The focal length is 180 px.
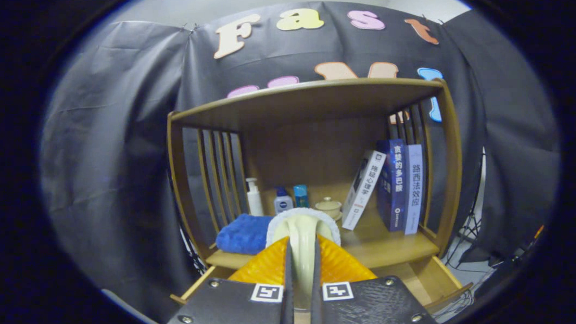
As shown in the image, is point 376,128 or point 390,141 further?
point 376,128

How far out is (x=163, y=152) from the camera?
2.176 feet

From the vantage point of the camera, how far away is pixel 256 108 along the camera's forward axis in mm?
359

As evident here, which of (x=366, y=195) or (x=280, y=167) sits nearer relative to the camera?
(x=366, y=195)

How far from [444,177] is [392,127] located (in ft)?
1.385

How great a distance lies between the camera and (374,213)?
0.536 meters

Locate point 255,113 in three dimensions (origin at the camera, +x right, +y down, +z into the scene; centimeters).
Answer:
(-7.7, -13.2, 40.1)

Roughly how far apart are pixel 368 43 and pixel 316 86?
0.625 meters

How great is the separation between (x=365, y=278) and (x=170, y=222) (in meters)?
0.845

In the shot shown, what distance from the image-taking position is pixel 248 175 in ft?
2.205

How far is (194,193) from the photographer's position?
0.730 metres

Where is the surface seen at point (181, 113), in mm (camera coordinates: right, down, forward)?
(-226, -119, 312)

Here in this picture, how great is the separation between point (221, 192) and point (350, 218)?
1.224 feet

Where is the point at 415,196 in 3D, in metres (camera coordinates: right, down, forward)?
(0.297, 0.090, 0.331)

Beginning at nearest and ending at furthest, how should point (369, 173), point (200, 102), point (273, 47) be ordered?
point (369, 173) → point (273, 47) → point (200, 102)

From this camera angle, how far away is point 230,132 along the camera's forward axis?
22.76 inches

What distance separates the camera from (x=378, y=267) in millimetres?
255

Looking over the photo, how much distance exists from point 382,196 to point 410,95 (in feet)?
1.147

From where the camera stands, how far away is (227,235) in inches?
15.25

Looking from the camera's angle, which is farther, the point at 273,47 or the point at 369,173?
the point at 273,47

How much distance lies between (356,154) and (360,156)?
0.016m

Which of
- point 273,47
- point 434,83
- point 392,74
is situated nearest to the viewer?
point 434,83

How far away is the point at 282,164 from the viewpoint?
651 millimetres
